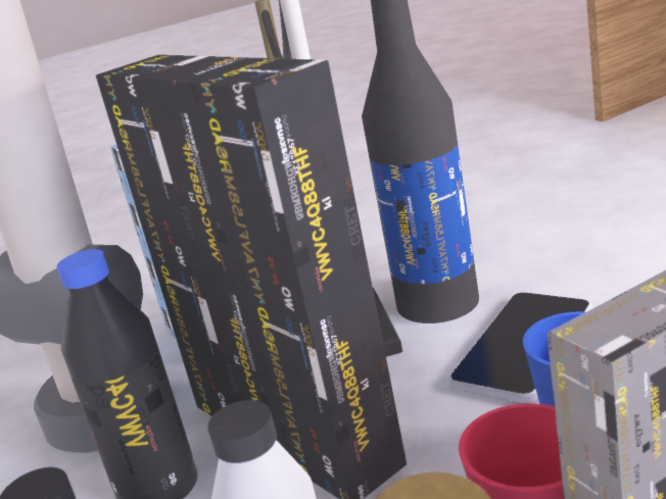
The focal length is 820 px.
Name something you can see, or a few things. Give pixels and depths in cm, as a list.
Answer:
- phone (505, 351): 64.9 cm
- bottle (416, 166): 66.3 cm
- box (262, 252): 48.4 cm

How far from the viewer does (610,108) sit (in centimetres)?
111.5

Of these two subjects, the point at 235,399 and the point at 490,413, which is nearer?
the point at 490,413

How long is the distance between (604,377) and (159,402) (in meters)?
0.315

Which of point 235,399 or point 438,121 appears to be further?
point 438,121

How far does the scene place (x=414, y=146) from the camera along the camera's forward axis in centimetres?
65.6

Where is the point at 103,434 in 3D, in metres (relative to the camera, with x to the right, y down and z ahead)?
(-0.152, 0.122, 0.541)

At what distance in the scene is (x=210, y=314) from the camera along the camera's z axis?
57.7cm

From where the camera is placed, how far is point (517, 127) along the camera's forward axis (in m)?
1.173

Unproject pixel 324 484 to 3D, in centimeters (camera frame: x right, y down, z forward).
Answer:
(-0.6, 15.7, 55.0)

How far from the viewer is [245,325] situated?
54.1 centimetres

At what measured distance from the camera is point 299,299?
47.4 centimetres

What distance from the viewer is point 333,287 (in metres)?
0.484

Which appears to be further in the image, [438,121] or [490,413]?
[438,121]

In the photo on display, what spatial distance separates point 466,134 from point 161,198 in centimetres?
71.4

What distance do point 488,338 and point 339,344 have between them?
214mm

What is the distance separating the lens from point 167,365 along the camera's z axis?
29.33 inches

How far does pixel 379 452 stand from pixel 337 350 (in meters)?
0.089
